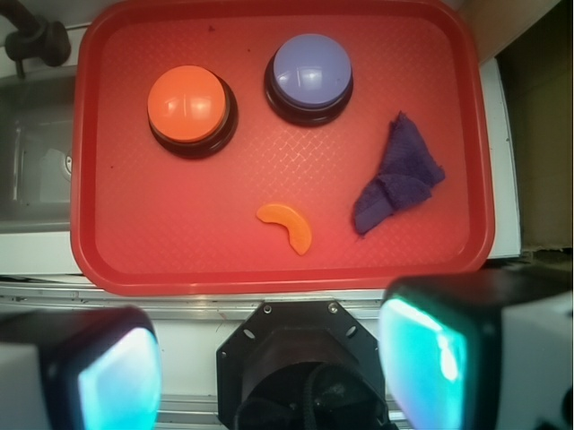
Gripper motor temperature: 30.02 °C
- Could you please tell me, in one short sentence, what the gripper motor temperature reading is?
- The gripper motor temperature reading is 30.02 °C.
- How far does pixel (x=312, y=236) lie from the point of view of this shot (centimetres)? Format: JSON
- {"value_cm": 29}
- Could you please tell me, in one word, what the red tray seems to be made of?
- Plastic
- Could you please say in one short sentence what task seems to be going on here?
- The gripper seems to be getting ready to handle the objects on the tray.
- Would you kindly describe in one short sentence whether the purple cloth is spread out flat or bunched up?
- The purple cloth is bunched up.
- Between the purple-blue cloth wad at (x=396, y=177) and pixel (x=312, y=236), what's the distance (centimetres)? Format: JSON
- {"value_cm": 10}
